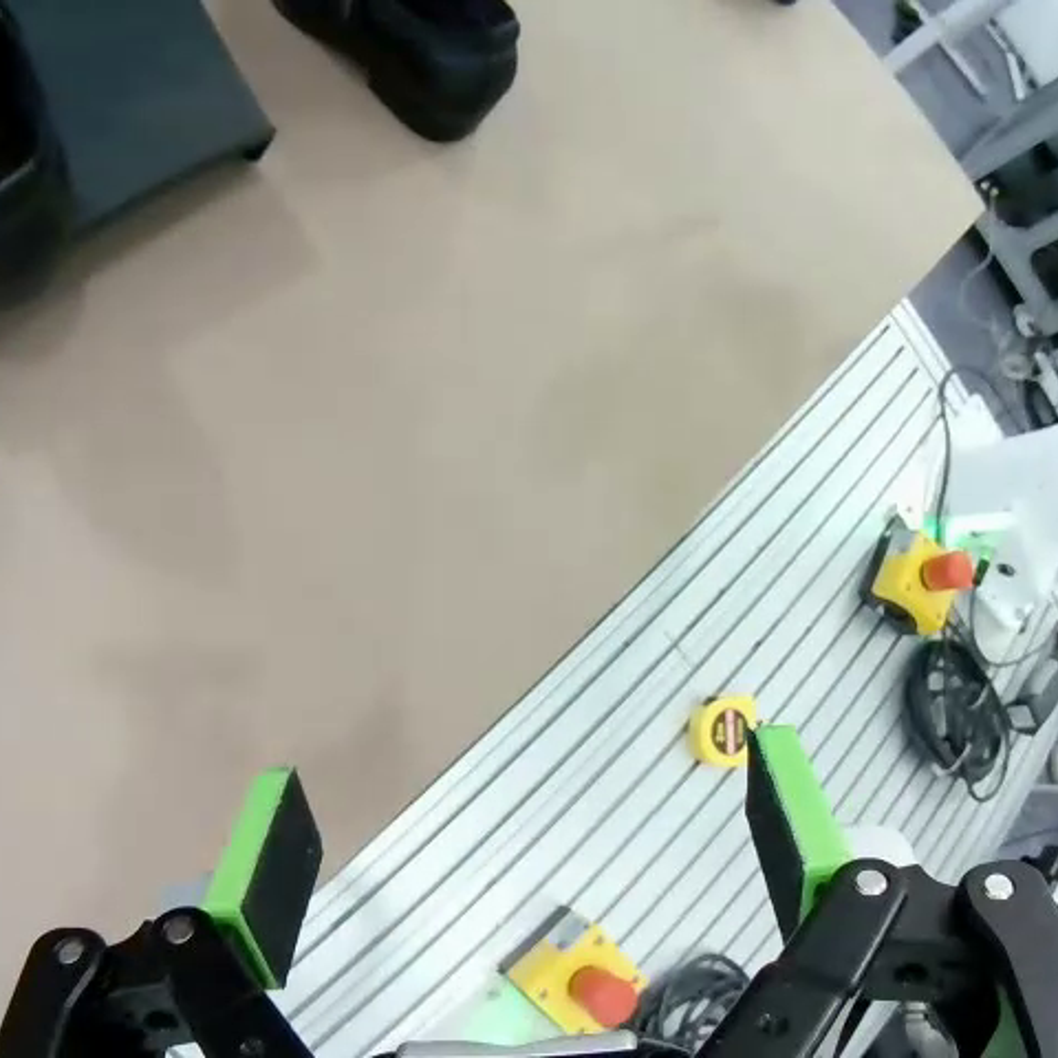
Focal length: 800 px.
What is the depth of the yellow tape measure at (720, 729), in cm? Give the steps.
Real size: about 6.3 cm
Edges: (711, 766), (730, 693)
Size in pixels = sqrt((730 - 711)^2 + (766 - 693)^2) = 75 px
Distance = focal length * real size / size in pixels = 800 * 6.3 / 75 = 67.2 cm
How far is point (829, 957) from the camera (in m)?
0.081
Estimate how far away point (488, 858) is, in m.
0.574
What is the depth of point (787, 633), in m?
0.709
